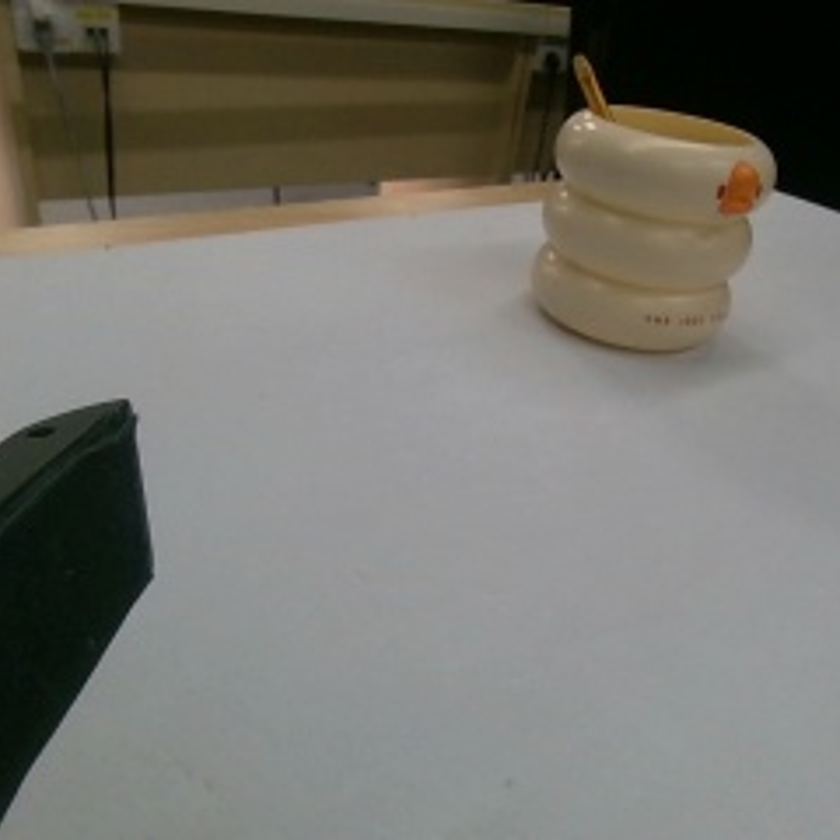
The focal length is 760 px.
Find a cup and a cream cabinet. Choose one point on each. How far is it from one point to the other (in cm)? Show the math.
Cup: pixel (652, 225), depth ≈ 33.9 cm
Cream cabinet: pixel (278, 96), depth ≈ 158.7 cm
Difference in the image plane ≈ 73.6 cm
Depth difference = 158.7 - 33.9 = 124.8 cm
Distance = √(difference in the image plane² + depth difference²) = √(73.6² + 124.8²) = 144.9 cm
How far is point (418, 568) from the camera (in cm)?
22.7
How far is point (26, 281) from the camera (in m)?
0.354
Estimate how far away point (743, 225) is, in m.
0.353
